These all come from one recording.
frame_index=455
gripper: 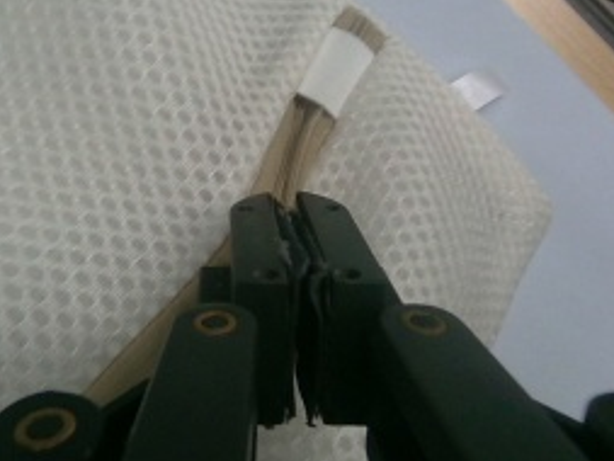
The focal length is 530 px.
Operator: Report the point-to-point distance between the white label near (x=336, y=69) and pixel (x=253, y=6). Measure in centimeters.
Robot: Somewhere around 2.4 cm.
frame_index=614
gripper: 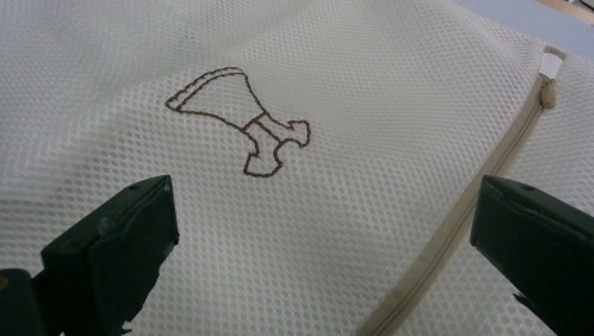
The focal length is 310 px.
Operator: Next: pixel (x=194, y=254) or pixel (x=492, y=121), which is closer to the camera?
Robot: Closer: pixel (x=194, y=254)
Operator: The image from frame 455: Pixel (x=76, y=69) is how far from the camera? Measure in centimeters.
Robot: Somewhere near 8.8 cm.
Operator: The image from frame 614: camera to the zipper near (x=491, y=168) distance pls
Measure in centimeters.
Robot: Close to 17.0 cm.
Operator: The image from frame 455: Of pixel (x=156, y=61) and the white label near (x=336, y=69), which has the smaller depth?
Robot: Pixel (x=156, y=61) is the nearer one.
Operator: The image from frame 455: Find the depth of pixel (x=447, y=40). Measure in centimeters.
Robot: Roughly 16.7 cm.
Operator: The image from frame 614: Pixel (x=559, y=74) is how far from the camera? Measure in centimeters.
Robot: The camera is 20.6 cm from pixel (x=559, y=74).
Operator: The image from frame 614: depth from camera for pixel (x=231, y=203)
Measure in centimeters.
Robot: Looks like 15.1 cm.
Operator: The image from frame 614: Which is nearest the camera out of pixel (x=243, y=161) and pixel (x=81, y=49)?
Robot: That would be pixel (x=243, y=161).
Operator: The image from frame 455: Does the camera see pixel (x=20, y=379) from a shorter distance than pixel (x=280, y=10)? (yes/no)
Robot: yes
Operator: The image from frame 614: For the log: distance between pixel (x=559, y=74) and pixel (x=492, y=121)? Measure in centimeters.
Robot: Estimated: 7.3 cm.
